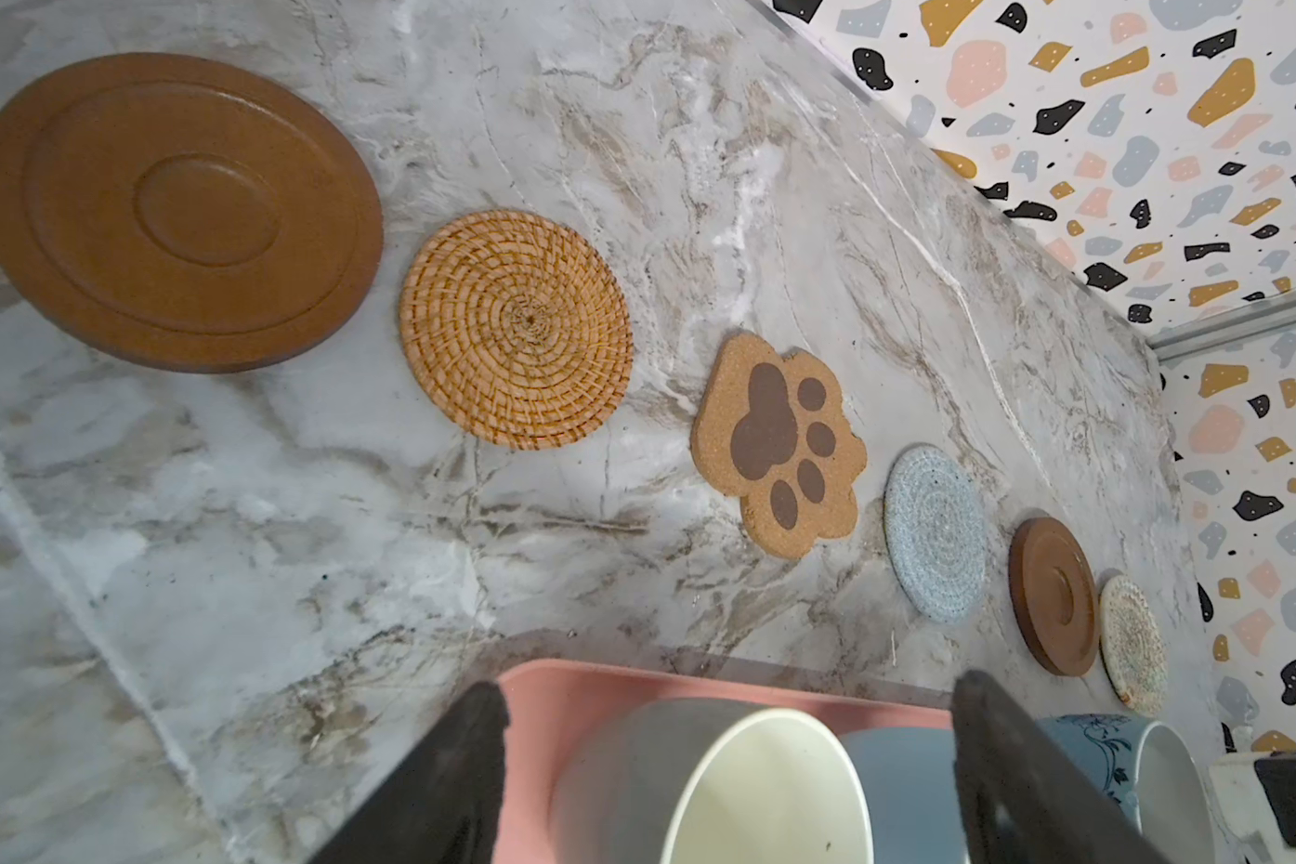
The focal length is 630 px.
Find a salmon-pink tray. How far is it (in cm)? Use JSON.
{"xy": [567, 697], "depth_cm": 25.1}
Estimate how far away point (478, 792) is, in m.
0.083
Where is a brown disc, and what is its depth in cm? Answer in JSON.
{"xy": [176, 205], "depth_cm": 21.7}
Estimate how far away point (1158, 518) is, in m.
0.655
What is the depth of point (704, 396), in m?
0.339
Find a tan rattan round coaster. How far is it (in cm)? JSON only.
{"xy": [517, 333], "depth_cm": 28.1}
